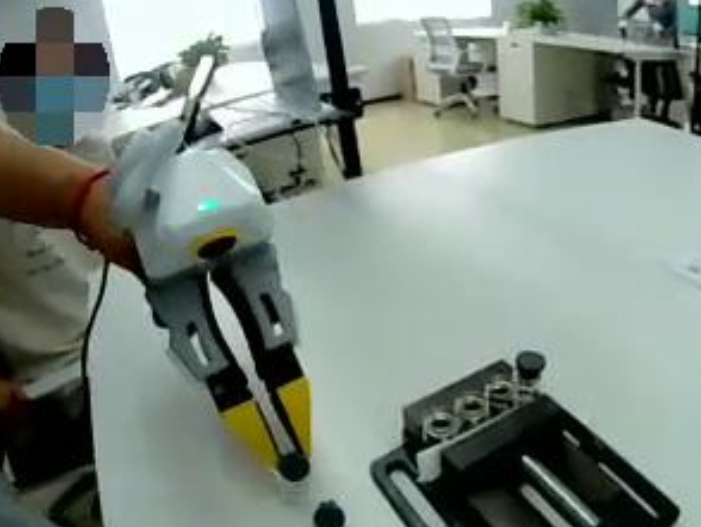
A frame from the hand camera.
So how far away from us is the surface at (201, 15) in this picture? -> Around 3.88 m.
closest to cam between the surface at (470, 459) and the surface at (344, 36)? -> The surface at (470, 459).
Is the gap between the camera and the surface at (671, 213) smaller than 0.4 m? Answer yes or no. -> No.
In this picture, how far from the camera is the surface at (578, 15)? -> Around 5.08 m.
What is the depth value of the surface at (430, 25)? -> Around 4.28 m.
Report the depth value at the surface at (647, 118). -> Around 3.58 m.
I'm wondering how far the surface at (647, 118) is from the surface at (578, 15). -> Around 2.31 m.
